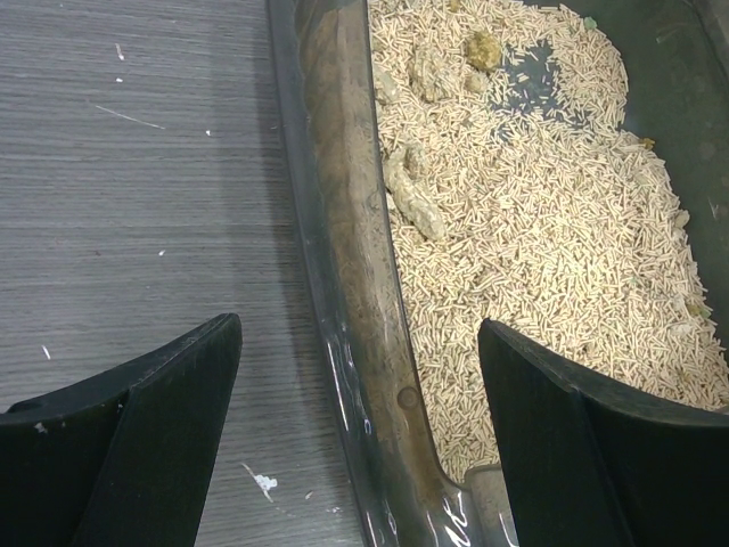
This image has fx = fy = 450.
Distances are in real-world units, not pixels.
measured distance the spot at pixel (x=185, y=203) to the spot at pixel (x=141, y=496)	0.18 m.
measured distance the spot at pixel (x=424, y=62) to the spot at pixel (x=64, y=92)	0.20 m.
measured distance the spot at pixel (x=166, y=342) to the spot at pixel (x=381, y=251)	0.13 m.
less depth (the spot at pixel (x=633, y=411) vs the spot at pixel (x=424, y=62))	The spot at pixel (x=633, y=411).
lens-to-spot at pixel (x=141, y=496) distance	0.08 m.
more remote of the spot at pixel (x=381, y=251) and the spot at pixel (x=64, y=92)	The spot at pixel (x=64, y=92).
